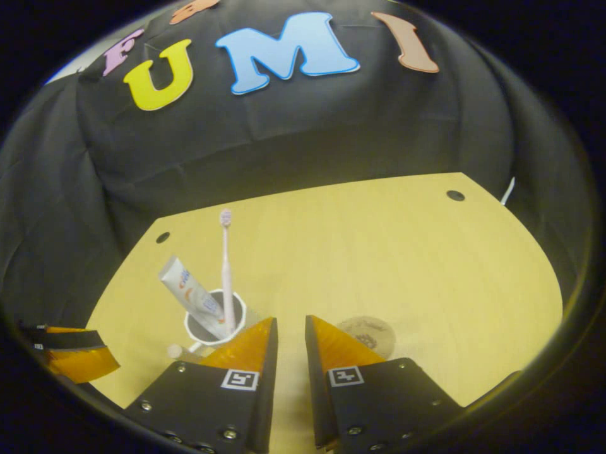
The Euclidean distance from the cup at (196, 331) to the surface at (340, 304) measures 8 inches.
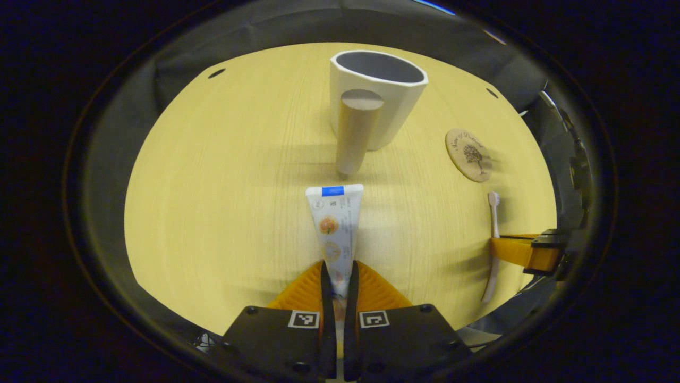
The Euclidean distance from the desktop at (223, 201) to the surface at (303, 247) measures 5 inches.
